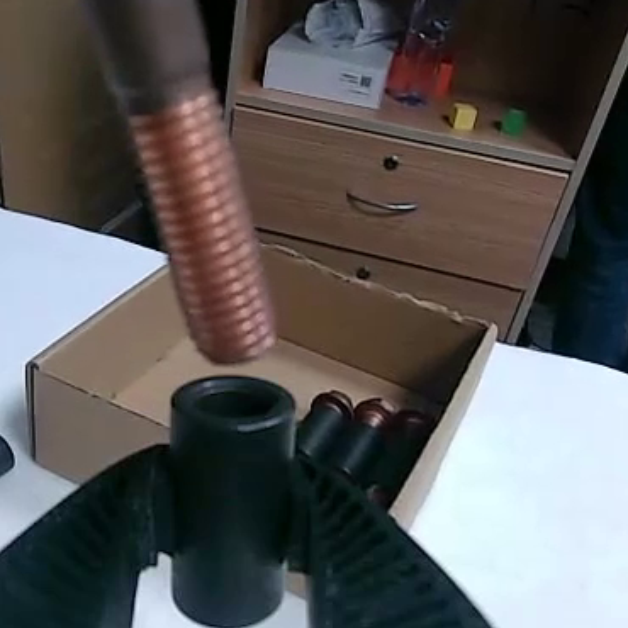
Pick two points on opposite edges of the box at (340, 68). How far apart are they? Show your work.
Real span ≈ 18.0 cm
Opposite edges: (269, 54), (385, 77)
Apparent span = √((385 − 269)² + (77 − 54)²) = 118 px
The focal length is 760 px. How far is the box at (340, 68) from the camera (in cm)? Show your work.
Depth = focal length × real span ÷ apparent span = 760 × 18.0 ÷ 118 = 115.9 cm
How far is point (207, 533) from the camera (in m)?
0.121
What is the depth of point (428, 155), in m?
1.103
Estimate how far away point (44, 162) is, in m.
1.291
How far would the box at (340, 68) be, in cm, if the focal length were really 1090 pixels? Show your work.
Depth = focal length × real span ÷ apparent span = 1090 × 18.0 ÷ 118 = 166.3 cm
